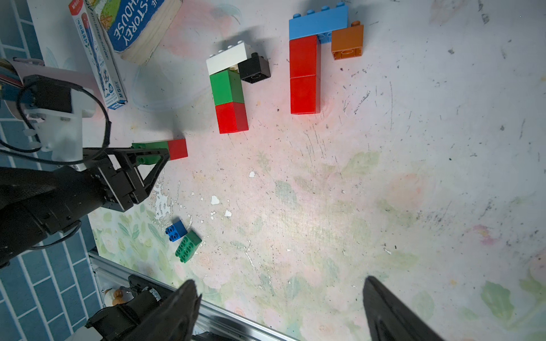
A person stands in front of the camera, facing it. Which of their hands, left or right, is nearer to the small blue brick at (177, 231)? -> Right
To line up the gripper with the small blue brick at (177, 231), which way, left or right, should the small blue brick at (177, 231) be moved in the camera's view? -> Right
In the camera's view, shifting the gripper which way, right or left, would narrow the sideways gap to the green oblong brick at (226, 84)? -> Left
